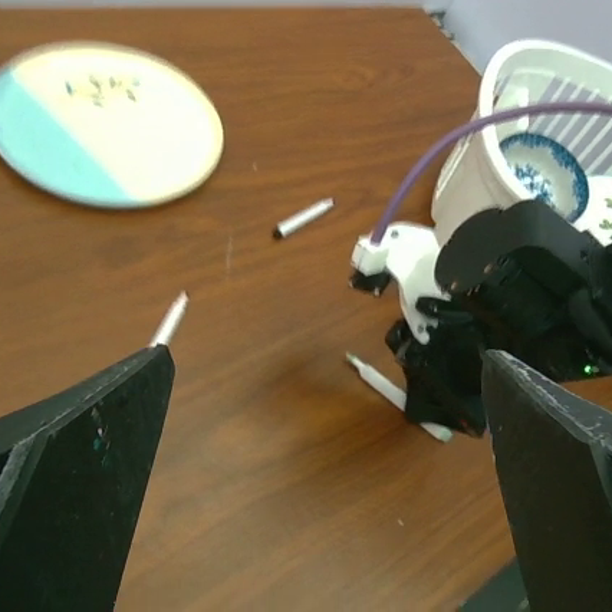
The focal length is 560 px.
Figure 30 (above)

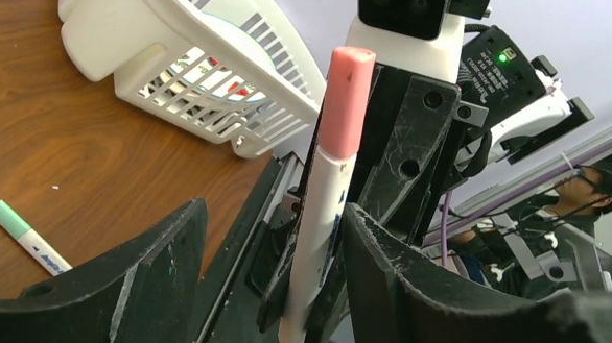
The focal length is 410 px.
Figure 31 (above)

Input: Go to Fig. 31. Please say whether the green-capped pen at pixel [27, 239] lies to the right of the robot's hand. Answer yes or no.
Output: no
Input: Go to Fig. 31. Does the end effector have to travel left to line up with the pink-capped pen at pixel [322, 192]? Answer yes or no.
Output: no
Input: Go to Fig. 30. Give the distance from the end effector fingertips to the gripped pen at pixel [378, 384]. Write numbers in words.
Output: three hundred forty-nine millimetres
